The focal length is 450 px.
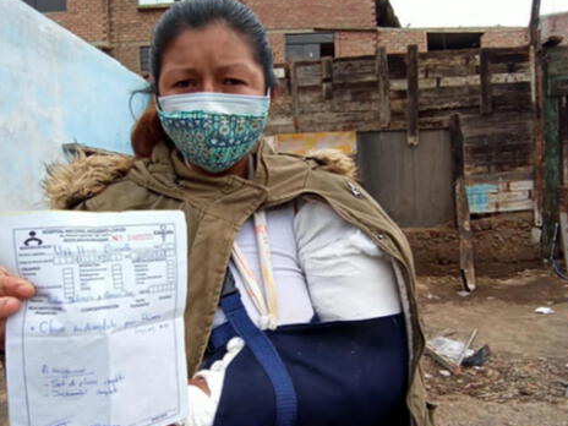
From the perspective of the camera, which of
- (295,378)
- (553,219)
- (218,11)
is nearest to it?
(295,378)

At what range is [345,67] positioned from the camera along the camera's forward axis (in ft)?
22.3

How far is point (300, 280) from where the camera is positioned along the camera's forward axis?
97 centimetres

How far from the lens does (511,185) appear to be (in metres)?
6.53

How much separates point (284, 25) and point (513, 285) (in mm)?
9185

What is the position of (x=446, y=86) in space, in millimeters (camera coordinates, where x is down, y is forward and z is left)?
(-1916, 6616, -2455)

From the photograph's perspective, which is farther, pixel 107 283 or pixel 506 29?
pixel 506 29

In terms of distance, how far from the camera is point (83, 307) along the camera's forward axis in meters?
0.69

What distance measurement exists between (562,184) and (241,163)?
689 centimetres

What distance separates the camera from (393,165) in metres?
6.89

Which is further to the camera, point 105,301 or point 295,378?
point 295,378

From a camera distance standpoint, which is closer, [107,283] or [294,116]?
[107,283]

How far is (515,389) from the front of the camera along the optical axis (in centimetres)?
321

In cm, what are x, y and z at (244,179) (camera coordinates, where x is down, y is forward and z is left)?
(-8, 107, 9)

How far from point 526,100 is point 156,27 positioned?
6.75 meters

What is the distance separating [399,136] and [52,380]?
6650mm

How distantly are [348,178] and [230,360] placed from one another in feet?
1.73

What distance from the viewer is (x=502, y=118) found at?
257 inches

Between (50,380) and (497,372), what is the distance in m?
3.65

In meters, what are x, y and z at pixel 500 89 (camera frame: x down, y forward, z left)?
(-1.84, 6.48, -3.23)

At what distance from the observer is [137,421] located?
28.4 inches

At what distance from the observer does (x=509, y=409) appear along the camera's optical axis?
2947 mm

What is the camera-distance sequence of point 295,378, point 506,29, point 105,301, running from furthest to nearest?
point 506,29, point 295,378, point 105,301
